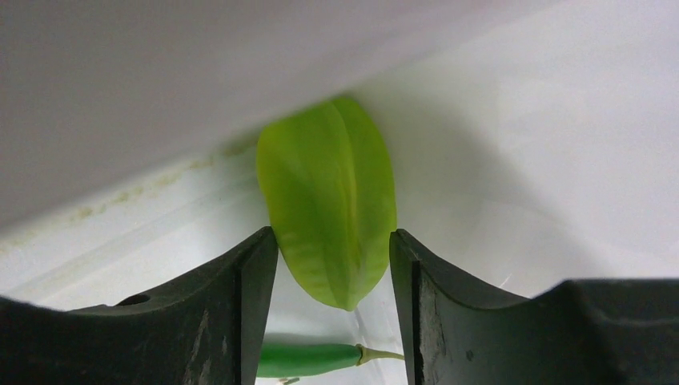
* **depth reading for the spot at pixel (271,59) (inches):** 6.1
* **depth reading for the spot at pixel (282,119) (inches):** 5.2
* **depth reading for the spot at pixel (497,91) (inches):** 8.7
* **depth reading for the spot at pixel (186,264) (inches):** 5.9
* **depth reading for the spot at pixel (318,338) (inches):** 7.7
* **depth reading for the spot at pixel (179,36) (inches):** 5.3
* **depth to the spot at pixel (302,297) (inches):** 7.3
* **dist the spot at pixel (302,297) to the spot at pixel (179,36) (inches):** 5.3
